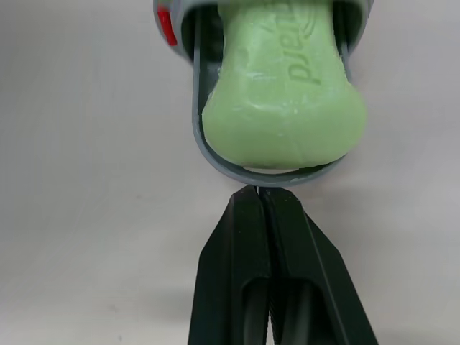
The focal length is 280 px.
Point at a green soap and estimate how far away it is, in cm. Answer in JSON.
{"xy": [283, 109], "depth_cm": 7.1}
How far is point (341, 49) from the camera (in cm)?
9.4
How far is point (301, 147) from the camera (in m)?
0.073
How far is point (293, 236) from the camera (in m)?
0.065
